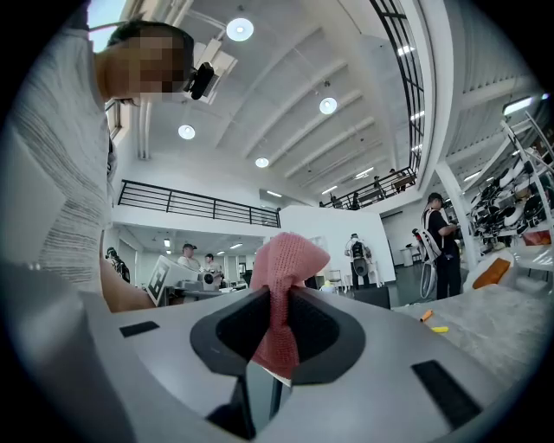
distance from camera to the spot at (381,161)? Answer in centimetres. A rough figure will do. 598 cm
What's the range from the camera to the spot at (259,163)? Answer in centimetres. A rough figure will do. 485 cm
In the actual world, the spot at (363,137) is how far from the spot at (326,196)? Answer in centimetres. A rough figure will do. 424 cm
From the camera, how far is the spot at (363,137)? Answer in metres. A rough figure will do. 4.95 m
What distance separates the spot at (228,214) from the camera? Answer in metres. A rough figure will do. 4.68 m
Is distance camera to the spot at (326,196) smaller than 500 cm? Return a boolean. false
